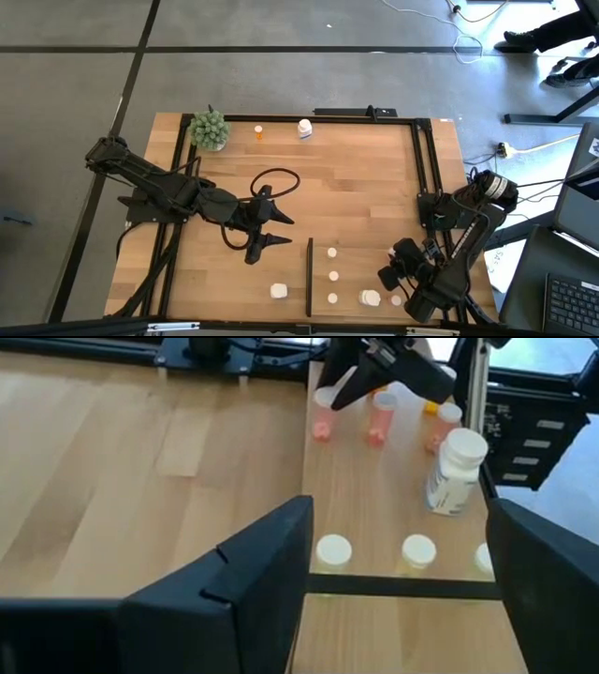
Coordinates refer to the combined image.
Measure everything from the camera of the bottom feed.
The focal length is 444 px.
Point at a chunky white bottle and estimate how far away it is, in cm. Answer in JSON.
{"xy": [457, 472], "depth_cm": 41.5}
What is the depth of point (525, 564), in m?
0.09
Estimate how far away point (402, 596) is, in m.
0.39
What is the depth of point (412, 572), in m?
0.40
